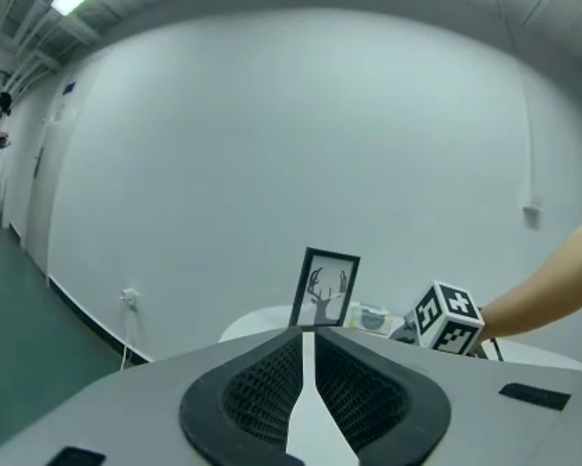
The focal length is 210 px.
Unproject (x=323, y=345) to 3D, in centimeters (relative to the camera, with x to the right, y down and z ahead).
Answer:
(1.5, 5.5, 9.6)

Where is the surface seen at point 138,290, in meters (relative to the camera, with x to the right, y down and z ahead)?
(-0.796, 0.306, 0.967)

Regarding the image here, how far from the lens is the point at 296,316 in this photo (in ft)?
1.524

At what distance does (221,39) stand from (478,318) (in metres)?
1.540

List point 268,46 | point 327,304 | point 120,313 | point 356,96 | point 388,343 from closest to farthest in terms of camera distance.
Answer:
1. point 388,343
2. point 327,304
3. point 356,96
4. point 268,46
5. point 120,313

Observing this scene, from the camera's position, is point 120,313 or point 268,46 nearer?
point 268,46

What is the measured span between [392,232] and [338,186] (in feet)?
0.868

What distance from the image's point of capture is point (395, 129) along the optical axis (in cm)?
71.5

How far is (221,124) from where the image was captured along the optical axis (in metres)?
0.880

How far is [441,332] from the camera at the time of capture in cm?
20.1

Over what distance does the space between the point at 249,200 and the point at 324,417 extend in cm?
74.6

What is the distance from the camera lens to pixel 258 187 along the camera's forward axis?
0.830 meters

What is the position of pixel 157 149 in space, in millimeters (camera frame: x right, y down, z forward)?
(-705, -426, 963)

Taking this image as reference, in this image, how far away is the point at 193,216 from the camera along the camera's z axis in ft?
2.937

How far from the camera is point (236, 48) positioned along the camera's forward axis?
0.885 meters

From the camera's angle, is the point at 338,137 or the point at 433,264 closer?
the point at 433,264

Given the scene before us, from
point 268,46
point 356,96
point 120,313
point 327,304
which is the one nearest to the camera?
point 327,304

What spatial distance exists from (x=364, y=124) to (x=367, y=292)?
64.9 centimetres

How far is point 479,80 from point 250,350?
128.6 centimetres

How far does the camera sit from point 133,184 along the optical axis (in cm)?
99.3

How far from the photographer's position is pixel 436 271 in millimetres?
675

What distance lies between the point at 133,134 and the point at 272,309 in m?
1.258

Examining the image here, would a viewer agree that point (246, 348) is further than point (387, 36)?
No
